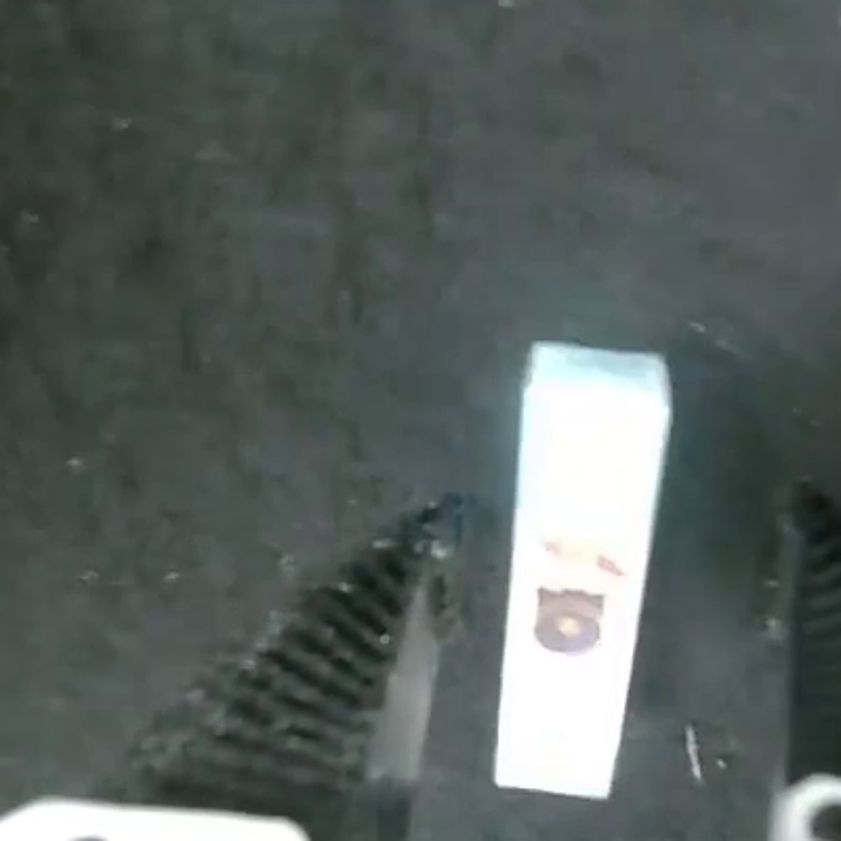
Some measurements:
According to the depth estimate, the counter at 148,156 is 11.2 cm from the camera.
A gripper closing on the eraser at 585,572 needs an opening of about 1.7 cm.
